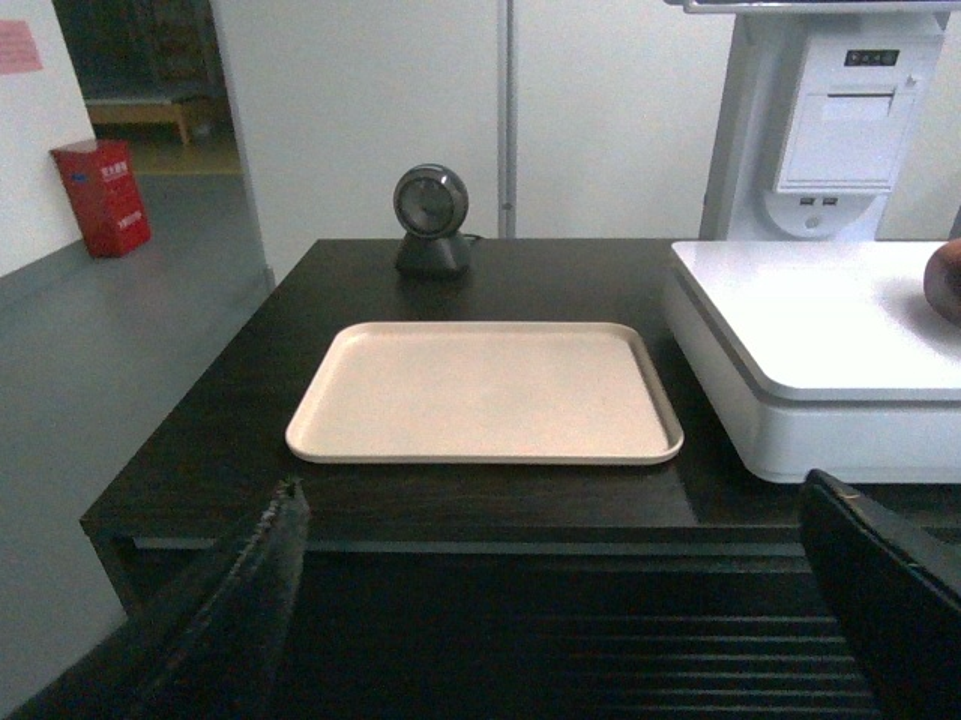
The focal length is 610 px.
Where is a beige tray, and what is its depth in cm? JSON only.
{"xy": [559, 393], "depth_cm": 52.1}
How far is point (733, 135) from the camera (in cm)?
64.5
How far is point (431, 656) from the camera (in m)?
0.432
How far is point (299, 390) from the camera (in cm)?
53.7
